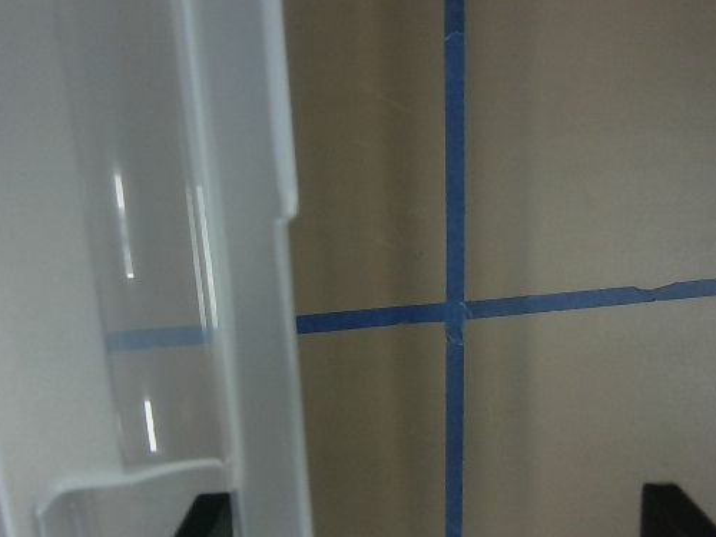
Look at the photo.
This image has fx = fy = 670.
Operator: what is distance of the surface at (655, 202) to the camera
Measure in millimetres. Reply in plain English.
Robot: From the viewpoint of this photo, the surface at (655, 202) is 348mm away.
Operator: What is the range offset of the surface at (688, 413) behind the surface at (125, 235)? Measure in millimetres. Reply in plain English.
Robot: The depth gap between the surface at (125, 235) and the farther surface at (688, 413) is 79mm.
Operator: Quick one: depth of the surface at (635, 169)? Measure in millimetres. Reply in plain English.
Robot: The surface at (635, 169) appears at a camera distance of 342mm.
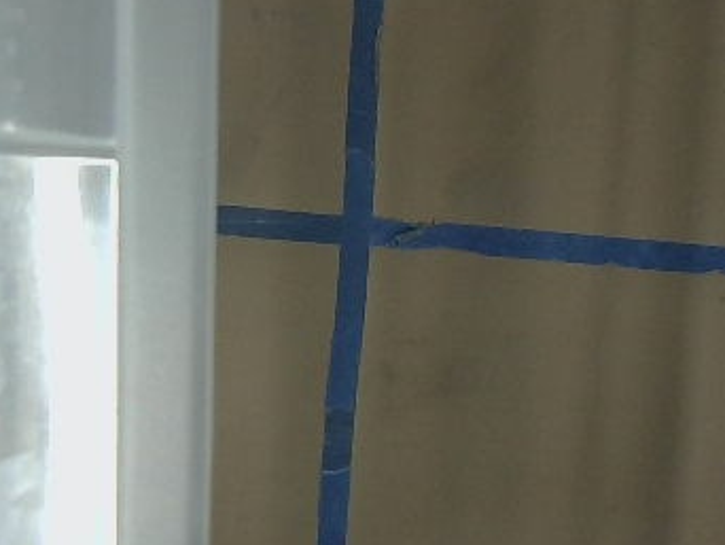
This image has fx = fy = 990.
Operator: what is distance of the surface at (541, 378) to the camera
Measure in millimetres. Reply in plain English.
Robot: From the viewpoint of this photo, the surface at (541, 378) is 336mm away.
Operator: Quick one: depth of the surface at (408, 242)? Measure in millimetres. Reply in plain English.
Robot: The surface at (408, 242) appears at a camera distance of 331mm.
